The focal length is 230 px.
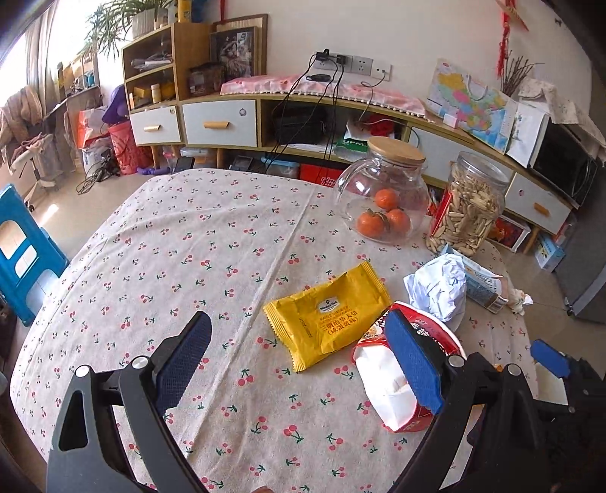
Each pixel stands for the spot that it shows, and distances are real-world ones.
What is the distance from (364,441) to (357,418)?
0.025 metres

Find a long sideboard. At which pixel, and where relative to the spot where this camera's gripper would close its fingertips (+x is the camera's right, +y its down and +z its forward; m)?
(220, 121), offset (-0.320, -0.565, 0.682)

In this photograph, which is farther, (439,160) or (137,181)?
(137,181)

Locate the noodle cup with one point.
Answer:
(398, 376)

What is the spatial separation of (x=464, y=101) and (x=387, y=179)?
0.875 metres

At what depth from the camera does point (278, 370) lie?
19.8 centimetres

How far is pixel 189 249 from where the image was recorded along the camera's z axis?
0.295 meters

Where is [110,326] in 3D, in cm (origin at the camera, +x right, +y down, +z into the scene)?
(-22.7, 9.1, 20.3)

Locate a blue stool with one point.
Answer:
[23,250]

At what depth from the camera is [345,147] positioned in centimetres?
79.1

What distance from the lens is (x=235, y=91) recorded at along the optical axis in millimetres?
755

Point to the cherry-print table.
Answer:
(189, 246)

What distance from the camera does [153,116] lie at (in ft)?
2.738

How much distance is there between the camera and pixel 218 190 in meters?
0.394

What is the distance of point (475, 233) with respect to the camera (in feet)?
0.870

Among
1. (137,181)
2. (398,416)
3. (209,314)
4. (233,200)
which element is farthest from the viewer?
(137,181)

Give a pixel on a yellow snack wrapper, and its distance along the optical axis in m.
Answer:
(330, 317), 0.232 m

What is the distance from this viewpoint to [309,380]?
193mm

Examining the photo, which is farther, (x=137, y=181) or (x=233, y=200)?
(x=137, y=181)

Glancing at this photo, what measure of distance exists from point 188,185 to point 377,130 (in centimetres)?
71.5

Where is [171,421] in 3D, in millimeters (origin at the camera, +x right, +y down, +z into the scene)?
(-116, 155, 146)

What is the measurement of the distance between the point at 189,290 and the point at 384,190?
0.893 feet
